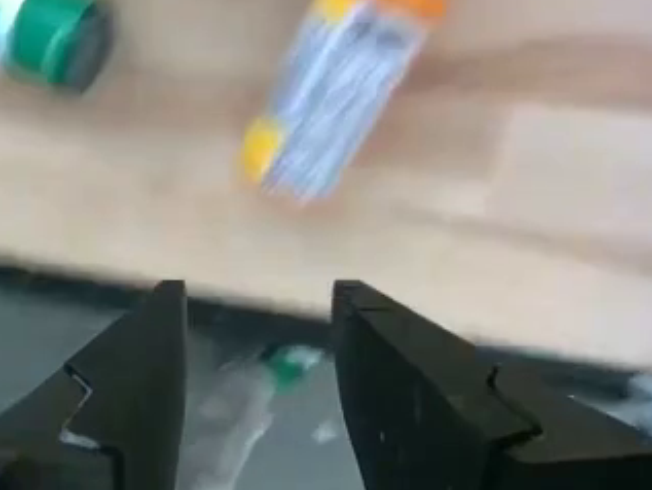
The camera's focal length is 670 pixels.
greater camera distance (the surface at column 311, row 134, the surface at column 112, row 418): The surface at column 311, row 134
camera depth of the surface at column 461, row 285: 25.9 centimeters
depth of the surface at column 60, row 21: 19.3 centimeters
distance the surface at column 60, row 21 to the surface at column 476, row 62: 13.0 centimeters
front-most of the surface at column 153, row 204, the surface at column 476, row 62: The surface at column 476, row 62
distance the surface at column 498, row 266 to the surface at column 311, row 134: 9.3 centimeters
the surface at column 498, row 266 depth from viewpoint: 25.3 centimeters
